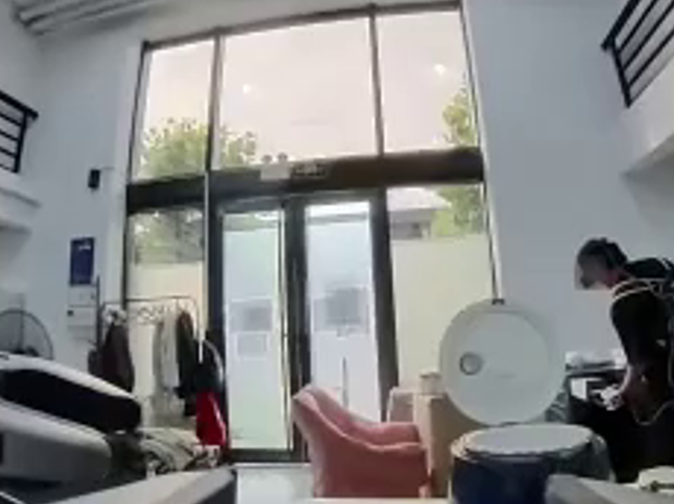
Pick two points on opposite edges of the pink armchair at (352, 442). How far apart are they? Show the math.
Actual size ≈ 56.6 cm
Edges: (306, 442), (420, 442)
Size in the image = 420 - 306 = 114 px
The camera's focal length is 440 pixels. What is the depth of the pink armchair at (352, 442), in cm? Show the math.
Distance from the camera = focal length * actual size / size in the image = 440 * 56.6 / 114 = 218.5 cm
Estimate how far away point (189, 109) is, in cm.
422.7
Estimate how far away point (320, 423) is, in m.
2.077
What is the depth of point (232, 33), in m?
4.342
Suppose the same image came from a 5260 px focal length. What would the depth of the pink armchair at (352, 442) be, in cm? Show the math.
Distance from the camera = focal length * actual size / size in the image = 5260 * 56.6 / 114 = 2611.5 cm
